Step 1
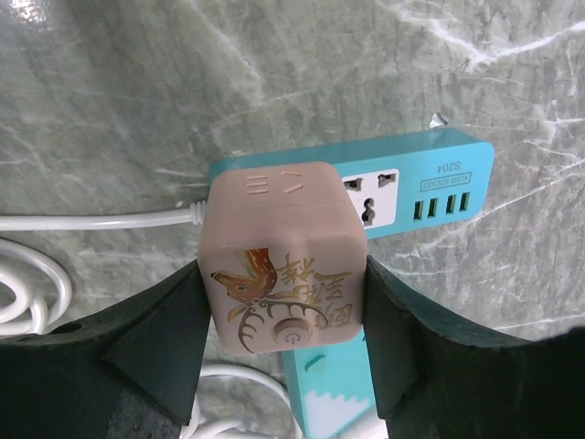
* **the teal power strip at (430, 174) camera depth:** 19.7 cm.
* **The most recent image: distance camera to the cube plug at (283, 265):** 11.7 cm.
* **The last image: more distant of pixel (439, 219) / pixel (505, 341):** Pixel (439, 219).
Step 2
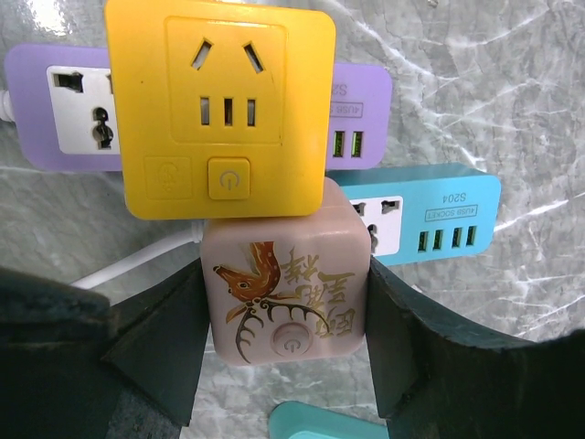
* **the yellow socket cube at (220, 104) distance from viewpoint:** 9.1 cm.
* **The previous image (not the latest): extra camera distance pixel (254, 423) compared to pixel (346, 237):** 18.7 cm.
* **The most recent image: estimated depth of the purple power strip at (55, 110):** 13.3 cm.
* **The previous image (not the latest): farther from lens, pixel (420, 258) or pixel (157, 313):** Pixel (420, 258).
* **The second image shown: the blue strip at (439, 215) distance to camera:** 18.5 cm.
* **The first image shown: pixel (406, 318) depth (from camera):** 8.3 cm.
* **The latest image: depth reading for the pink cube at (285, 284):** 11.5 cm.
